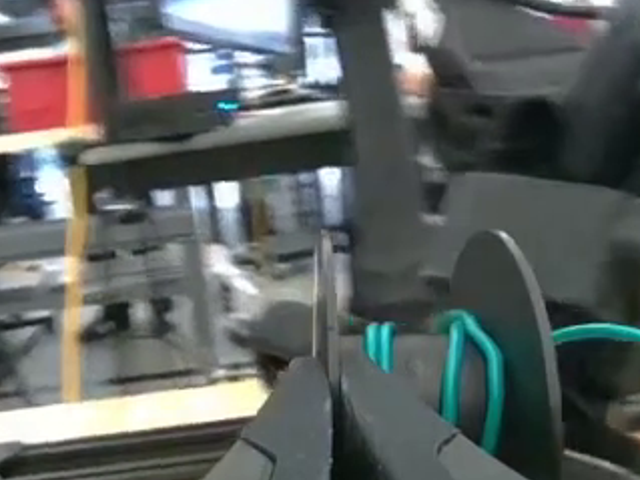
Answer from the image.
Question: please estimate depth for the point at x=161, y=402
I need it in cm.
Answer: around 62.4 cm

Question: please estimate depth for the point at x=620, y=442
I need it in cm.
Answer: around 19.0 cm

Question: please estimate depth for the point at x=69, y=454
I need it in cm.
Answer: around 51.0 cm

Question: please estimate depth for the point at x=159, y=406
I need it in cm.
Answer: around 61.3 cm

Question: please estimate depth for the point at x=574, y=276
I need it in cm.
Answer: around 16.7 cm

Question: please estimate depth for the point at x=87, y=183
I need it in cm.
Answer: around 83.3 cm

